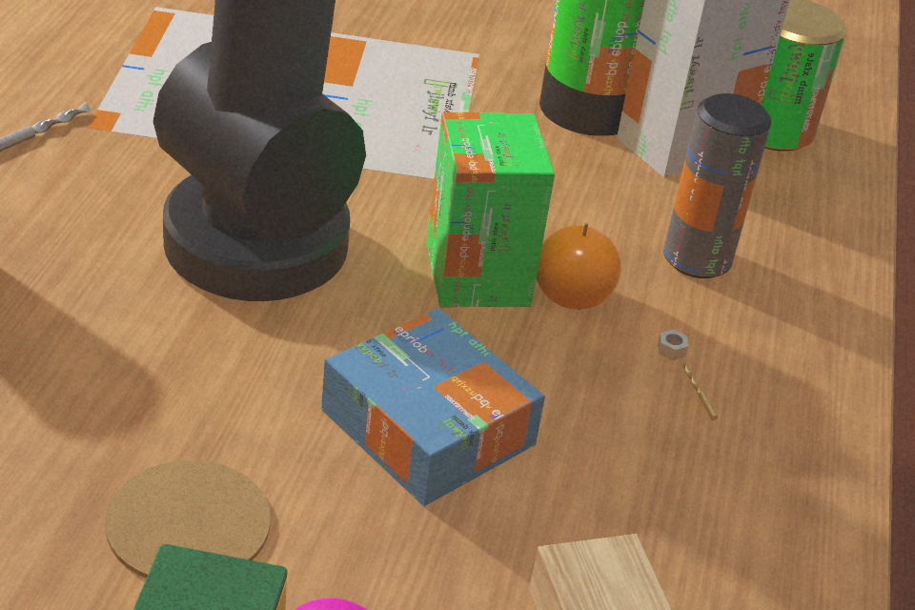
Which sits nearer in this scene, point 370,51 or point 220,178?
point 220,178

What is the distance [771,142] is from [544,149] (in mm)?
322

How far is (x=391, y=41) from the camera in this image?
1.35m

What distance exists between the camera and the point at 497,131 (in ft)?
3.39

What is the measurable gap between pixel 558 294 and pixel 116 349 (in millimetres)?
305

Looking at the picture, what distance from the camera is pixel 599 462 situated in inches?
37.63

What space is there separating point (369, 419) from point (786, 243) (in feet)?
1.36

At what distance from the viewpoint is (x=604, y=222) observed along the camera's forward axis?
116.5 centimetres

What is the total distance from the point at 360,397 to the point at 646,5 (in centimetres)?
44.6

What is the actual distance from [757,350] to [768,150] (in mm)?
275

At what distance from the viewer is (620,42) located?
3.964 ft

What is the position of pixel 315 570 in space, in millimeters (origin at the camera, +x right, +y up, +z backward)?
(-82, -153, -861)

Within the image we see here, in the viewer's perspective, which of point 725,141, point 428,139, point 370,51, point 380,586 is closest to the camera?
point 380,586

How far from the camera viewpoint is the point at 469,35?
4.514 ft

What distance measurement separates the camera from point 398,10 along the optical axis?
1400mm

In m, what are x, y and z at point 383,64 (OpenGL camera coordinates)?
(-0.065, 0.213, -1.318)

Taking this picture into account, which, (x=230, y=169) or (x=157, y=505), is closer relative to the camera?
(x=157, y=505)

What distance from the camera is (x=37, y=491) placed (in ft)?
2.91

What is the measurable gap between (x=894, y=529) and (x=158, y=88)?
132.0 cm

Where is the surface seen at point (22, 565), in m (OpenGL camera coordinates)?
(-0.245, -0.147, -0.841)

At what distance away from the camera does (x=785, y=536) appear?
92.3cm

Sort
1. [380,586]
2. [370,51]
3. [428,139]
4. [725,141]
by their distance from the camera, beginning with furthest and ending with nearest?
[370,51] → [428,139] → [725,141] → [380,586]
